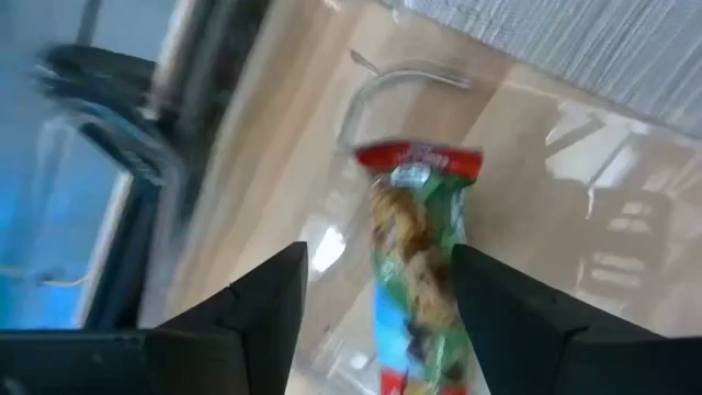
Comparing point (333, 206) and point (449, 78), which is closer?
point (449, 78)

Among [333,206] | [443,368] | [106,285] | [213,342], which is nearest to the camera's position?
[213,342]

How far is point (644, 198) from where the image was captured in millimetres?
112

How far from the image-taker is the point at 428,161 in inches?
4.22

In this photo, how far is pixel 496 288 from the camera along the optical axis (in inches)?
3.17

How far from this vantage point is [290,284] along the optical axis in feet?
0.277

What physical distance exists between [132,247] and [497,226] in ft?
0.576

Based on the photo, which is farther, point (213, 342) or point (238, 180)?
point (238, 180)

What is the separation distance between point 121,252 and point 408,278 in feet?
0.516

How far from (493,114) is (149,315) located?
0.686 feet

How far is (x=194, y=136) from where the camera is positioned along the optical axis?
0.166 meters

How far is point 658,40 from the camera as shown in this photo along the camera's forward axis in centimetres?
10.9

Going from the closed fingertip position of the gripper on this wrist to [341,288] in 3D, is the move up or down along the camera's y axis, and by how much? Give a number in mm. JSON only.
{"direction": "down", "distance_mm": 20}

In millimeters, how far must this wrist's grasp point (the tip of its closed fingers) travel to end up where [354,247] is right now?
45

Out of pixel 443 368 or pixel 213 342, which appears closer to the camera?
pixel 213 342

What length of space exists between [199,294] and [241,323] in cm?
14.9

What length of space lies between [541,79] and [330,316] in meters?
0.128

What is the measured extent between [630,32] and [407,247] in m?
0.098

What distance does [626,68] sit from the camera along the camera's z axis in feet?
0.368

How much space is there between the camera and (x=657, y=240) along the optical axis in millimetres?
113

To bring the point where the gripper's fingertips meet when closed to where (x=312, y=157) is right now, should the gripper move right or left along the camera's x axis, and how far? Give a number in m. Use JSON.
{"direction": "left", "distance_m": 0.028}

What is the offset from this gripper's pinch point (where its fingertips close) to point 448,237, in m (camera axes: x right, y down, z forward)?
(0.019, -0.008, -0.001)

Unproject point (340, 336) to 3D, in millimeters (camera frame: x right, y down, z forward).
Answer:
(-6, 62, 163)

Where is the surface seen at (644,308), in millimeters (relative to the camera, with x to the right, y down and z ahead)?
(97, 36, 117)

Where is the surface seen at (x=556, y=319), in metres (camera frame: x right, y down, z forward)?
(0.036, 0.021, 0.063)

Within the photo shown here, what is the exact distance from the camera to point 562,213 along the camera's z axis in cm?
12.2

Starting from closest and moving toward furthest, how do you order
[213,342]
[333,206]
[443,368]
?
[213,342] → [443,368] → [333,206]
